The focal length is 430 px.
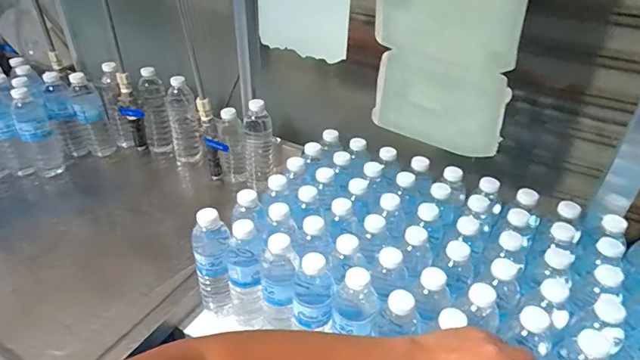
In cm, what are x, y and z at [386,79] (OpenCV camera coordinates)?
(12.3, -18.4, 79.1)

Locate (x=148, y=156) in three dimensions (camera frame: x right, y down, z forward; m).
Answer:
(-0.448, -0.060, 1.126)

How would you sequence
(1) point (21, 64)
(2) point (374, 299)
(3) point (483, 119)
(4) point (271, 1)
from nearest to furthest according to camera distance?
1. (2) point (374, 299)
2. (3) point (483, 119)
3. (4) point (271, 1)
4. (1) point (21, 64)

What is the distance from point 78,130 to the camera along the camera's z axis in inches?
41.14

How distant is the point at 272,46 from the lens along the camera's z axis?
888 mm

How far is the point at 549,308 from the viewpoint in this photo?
558 millimetres

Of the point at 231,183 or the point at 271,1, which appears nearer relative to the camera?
the point at 271,1

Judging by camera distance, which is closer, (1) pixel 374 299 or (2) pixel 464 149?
(1) pixel 374 299

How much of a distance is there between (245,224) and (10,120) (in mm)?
692

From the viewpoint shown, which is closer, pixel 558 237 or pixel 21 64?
pixel 558 237

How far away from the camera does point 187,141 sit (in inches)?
41.60

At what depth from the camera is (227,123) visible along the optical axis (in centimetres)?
92.7

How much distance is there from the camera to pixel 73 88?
1.037m

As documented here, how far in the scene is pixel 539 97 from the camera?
107.1cm

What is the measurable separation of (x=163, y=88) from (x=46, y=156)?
0.325 meters

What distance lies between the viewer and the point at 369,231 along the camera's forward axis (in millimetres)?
640

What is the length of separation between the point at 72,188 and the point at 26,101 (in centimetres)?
22.0

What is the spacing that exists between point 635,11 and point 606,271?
48.9 cm

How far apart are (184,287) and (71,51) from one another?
3.631 feet

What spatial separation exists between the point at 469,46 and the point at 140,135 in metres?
0.826

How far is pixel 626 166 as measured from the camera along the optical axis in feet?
2.111

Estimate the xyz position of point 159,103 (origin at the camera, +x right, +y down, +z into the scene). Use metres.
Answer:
(-0.392, -0.187, 1.051)

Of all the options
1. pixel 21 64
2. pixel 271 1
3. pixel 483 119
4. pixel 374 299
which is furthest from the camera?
pixel 21 64
